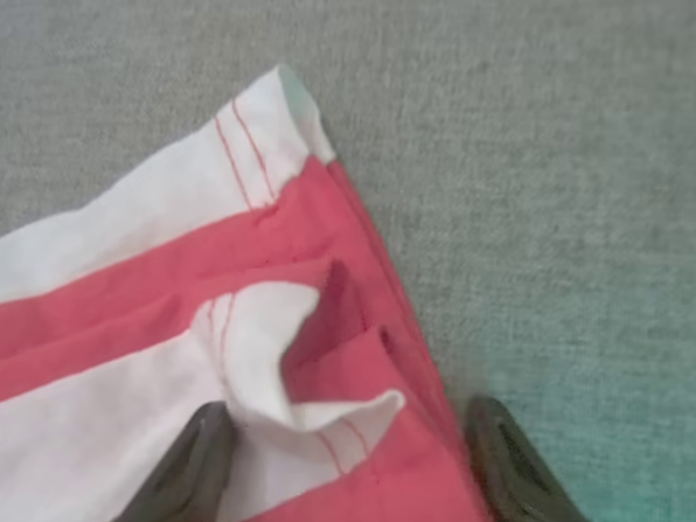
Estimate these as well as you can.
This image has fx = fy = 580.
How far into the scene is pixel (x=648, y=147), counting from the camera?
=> 9.4 centimeters.
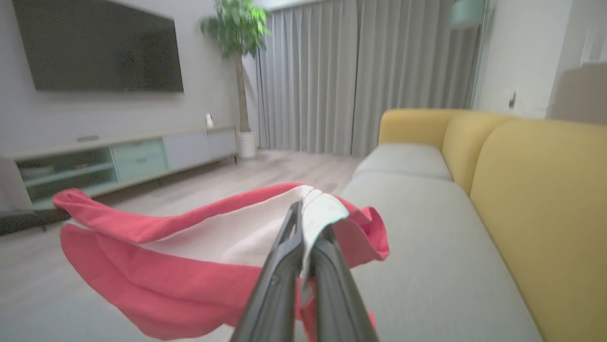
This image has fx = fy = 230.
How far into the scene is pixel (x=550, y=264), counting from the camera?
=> 46.1 centimeters.
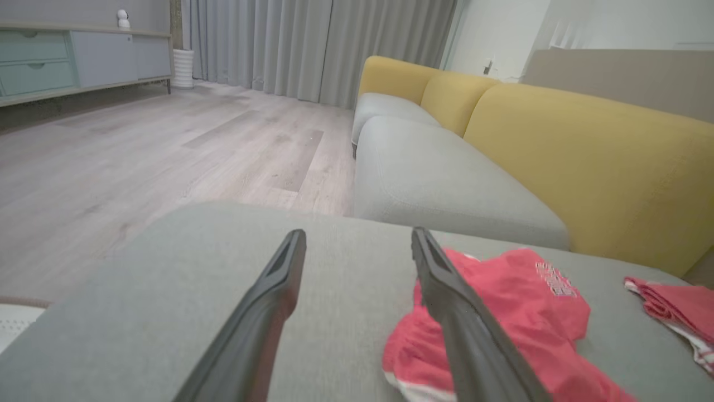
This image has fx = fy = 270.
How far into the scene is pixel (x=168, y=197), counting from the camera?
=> 107.8 centimeters.
